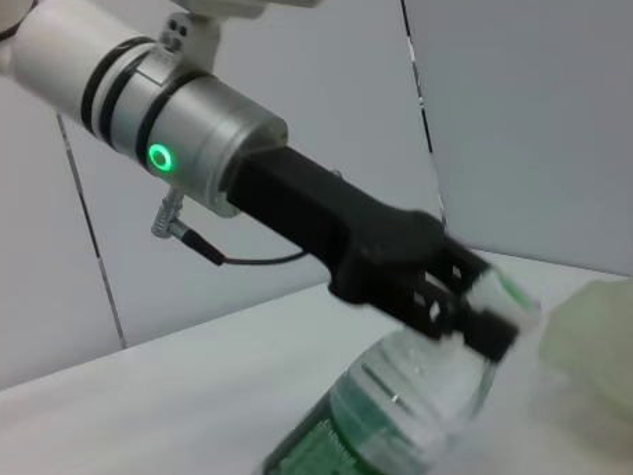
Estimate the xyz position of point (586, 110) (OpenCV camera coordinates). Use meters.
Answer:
(0.245, -0.116, 0.750)

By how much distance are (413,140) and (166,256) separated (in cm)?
32.6

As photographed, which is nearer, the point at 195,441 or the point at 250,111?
the point at 250,111

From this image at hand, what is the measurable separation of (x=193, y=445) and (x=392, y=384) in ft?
0.91

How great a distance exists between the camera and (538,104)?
0.81 meters

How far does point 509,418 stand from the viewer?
533mm

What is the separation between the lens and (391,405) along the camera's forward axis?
36.5 centimetres

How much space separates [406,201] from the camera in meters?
1.02

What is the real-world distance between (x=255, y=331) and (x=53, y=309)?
20.5 centimetres

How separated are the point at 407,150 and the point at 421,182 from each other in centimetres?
4.4

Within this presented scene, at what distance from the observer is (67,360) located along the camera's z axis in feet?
2.88

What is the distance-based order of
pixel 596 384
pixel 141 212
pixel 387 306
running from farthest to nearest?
pixel 141 212 → pixel 596 384 → pixel 387 306

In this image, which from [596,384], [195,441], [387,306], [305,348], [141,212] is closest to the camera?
[387,306]

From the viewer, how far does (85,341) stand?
884 millimetres

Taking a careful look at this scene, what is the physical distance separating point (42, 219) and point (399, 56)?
441 mm

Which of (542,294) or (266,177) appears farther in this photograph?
(542,294)

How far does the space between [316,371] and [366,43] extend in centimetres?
44.1

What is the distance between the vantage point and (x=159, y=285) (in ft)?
2.98

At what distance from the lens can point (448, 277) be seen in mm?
366

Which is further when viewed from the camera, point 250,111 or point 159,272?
point 159,272

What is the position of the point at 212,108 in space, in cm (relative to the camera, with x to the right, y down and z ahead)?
(-4.8, -6.0, 39.1)

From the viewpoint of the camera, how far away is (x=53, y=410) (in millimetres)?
743

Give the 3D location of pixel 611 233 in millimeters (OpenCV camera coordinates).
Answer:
(273, -4, 763)
